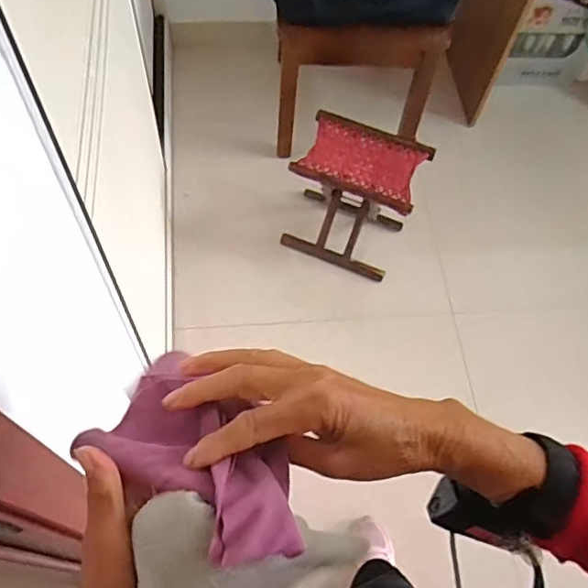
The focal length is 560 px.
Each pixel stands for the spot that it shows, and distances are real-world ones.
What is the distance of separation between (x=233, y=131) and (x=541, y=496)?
1.915 meters

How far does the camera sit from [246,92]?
1.992 meters

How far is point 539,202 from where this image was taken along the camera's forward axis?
201.9cm

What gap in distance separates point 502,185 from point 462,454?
1.888 metres

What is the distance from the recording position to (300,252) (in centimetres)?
166.7

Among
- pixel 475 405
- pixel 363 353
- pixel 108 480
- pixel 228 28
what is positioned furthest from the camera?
pixel 228 28

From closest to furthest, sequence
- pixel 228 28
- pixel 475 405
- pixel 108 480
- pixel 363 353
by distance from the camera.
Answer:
1. pixel 108 480
2. pixel 475 405
3. pixel 363 353
4. pixel 228 28

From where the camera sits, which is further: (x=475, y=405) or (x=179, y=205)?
(x=179, y=205)

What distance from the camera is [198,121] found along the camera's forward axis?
6.851 feet

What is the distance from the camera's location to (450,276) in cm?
166.9

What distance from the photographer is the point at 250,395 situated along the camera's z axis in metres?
0.333

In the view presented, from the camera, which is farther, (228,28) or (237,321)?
(228,28)

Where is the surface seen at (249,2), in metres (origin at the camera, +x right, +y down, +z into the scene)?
(-0.140, -0.905, 1.821)

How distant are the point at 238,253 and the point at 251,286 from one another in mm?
107

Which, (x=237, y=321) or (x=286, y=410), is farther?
(x=237, y=321)

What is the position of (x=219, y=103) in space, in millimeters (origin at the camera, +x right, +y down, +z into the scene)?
(-266, -669, 2043)

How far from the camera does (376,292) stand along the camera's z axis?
5.318 ft

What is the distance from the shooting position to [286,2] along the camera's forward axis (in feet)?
5.247

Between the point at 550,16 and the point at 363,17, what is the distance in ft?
2.374

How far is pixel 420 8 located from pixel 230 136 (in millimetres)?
825

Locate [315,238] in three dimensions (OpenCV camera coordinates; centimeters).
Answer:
(6.1, -15.6, 163.9)

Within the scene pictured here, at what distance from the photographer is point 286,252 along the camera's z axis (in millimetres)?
1675

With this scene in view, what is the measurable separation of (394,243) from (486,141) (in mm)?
644
